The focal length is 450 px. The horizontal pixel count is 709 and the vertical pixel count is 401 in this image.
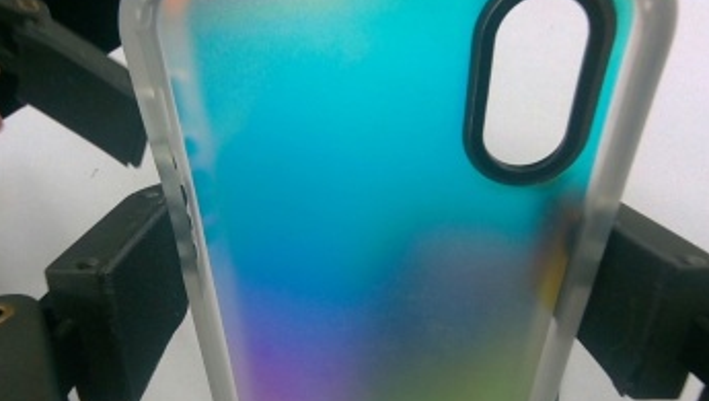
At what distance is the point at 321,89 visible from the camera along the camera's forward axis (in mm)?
68

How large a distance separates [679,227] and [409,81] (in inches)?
7.78

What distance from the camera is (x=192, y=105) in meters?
0.07

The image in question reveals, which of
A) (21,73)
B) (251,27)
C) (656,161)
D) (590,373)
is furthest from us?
(656,161)

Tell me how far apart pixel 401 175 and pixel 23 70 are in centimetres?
11.2

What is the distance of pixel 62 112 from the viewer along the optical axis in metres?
0.12

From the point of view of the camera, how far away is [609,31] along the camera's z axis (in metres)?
0.07

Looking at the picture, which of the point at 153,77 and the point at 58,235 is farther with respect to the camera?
the point at 58,235

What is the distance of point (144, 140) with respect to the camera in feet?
0.42

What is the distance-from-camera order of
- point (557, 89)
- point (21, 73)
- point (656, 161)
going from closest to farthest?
1. point (21, 73)
2. point (656, 161)
3. point (557, 89)

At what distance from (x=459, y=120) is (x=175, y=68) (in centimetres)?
4.4

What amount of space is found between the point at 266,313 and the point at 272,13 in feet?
0.17

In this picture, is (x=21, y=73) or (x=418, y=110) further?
(x=21, y=73)

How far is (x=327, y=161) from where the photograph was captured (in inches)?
2.83

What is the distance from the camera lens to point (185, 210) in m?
0.08

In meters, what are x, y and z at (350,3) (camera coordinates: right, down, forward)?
(-0.001, -0.028, 0.063)

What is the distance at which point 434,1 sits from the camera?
0.06m

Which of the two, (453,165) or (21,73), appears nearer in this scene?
(453,165)

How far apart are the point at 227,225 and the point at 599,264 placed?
0.07m

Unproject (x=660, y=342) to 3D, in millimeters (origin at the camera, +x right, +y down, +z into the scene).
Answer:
(49, 23, 74)

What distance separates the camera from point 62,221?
0.973 feet

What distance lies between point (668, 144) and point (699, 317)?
19.9cm

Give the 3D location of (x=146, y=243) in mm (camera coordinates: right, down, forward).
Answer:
(-35, 7, 72)
